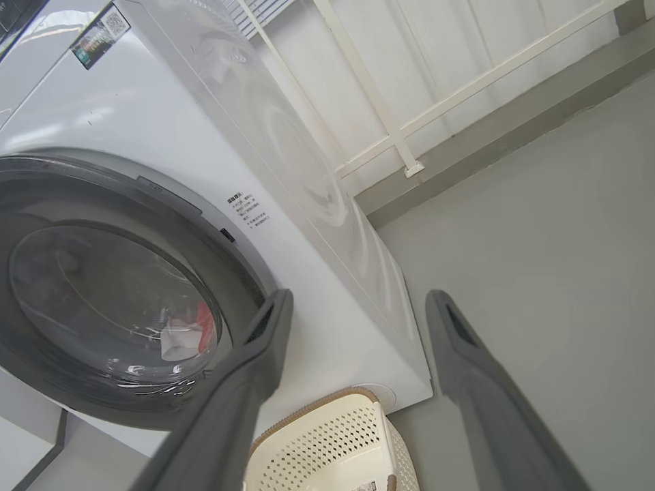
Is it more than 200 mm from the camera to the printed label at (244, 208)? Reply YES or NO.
YES.
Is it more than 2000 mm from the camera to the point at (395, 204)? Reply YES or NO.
NO.
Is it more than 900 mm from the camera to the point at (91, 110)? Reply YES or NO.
NO.
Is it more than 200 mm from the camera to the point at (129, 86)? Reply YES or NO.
YES.
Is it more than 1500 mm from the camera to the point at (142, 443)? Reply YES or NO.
NO.
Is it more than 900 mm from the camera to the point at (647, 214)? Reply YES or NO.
NO.
